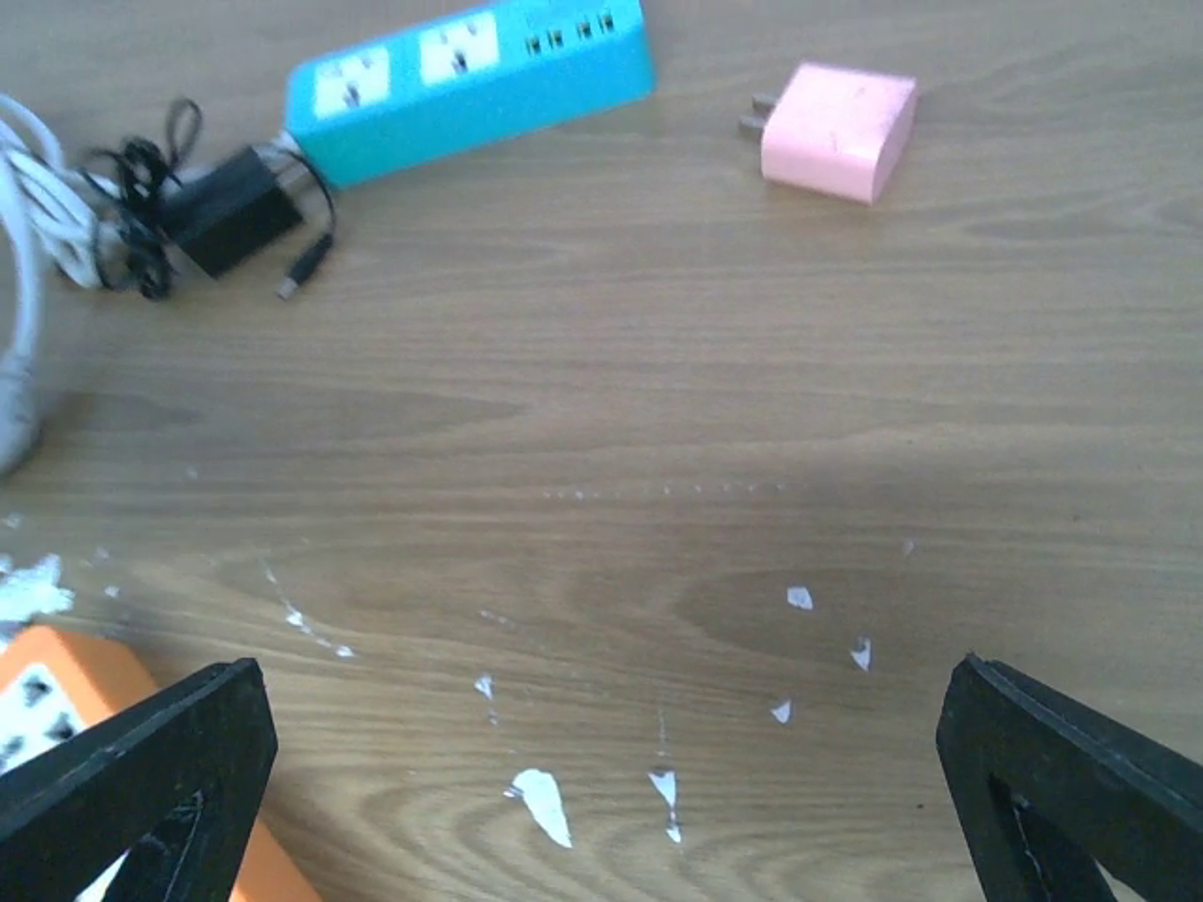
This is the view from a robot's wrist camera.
Does the width of the plug at (833,136) exceed 2 cm? True or false?
Answer: True.
How do the teal power strip at (448,85) and the orange power strip at (64,681) compare, which is closer to the camera?
Answer: The orange power strip is closest.
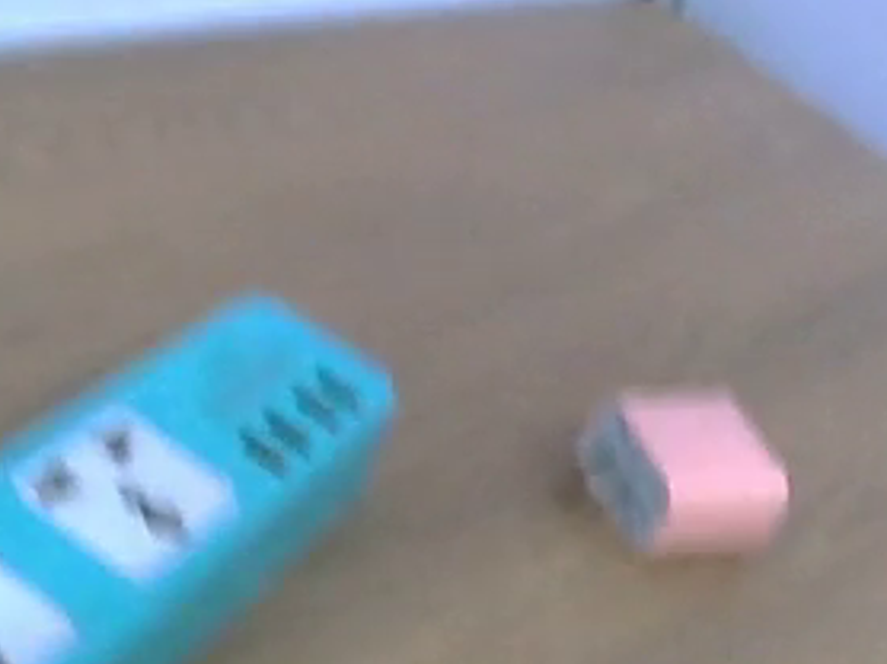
Does the width of the pink plug exceed 3 cm? True or false?
Answer: True.
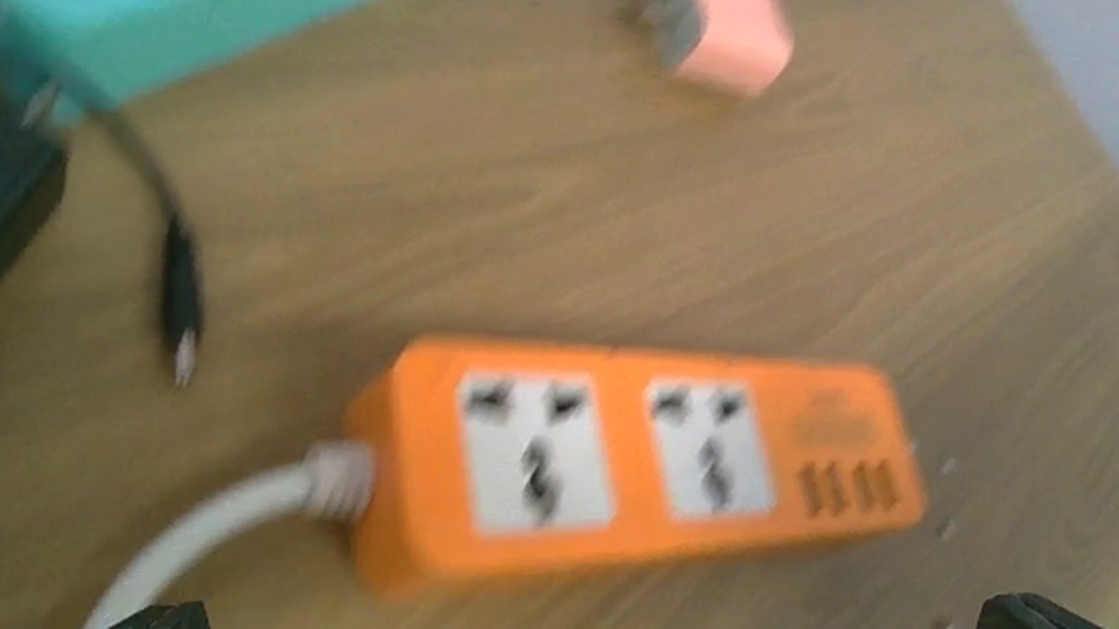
Does the width of the orange plastic power strip exceed 2.5 cm? True or false?
Answer: True.
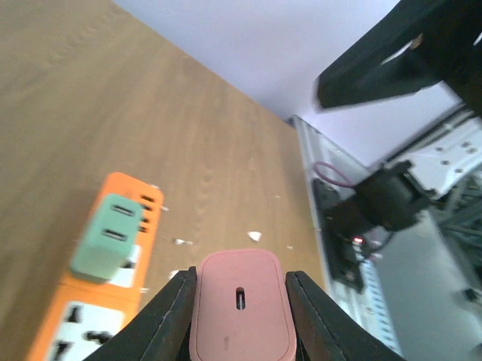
Does the width of the teal USB charger exceed 1 cm? True or false?
Answer: True.
